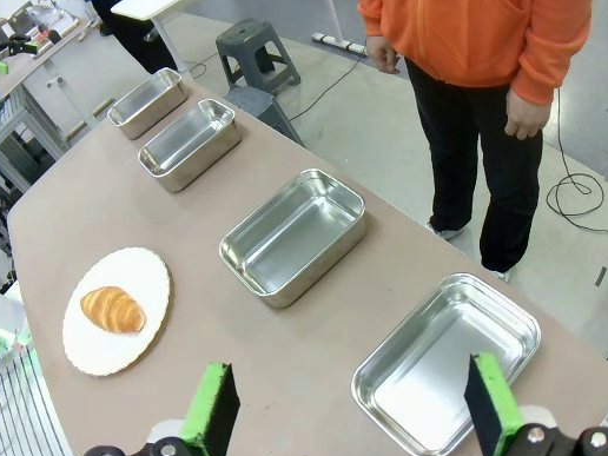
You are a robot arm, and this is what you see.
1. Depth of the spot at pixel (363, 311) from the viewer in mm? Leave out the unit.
506
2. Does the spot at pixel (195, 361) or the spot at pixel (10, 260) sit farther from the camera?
spot at pixel (10, 260)
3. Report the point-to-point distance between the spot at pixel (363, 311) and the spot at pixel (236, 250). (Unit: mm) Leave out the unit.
197
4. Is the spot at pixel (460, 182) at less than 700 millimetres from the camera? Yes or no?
no
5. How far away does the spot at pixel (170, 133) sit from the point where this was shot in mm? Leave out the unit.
783
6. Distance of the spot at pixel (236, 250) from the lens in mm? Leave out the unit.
584
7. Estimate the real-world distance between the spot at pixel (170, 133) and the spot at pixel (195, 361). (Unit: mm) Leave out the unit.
450
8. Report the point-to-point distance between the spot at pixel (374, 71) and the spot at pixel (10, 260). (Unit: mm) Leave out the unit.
2529
